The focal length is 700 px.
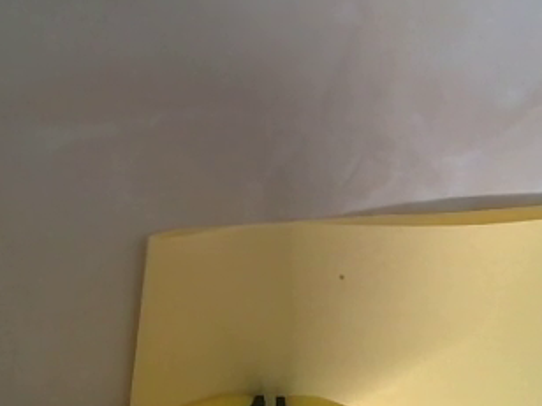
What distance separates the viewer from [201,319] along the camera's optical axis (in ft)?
0.268

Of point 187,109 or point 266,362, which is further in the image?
point 266,362

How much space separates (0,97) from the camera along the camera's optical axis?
61mm

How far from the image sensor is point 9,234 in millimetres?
67

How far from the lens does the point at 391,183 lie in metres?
0.086

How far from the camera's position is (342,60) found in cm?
7.5

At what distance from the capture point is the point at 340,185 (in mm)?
83

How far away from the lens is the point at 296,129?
0.076 metres

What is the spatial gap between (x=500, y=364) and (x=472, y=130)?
45 mm

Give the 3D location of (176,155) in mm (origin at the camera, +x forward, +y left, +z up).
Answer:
(71, 10, 5)

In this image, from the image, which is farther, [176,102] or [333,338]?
[333,338]

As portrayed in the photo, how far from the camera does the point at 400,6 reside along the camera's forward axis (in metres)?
0.075

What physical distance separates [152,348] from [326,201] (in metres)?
0.027

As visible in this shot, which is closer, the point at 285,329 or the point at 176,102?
the point at 176,102

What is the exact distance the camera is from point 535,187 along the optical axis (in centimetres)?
9.9

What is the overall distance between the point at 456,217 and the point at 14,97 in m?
0.059

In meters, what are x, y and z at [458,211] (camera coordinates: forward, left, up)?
(0.094, -0.025, -0.001)

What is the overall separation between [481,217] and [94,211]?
2.10 inches

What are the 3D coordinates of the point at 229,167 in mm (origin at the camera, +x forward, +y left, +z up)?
(74, 4, 4)
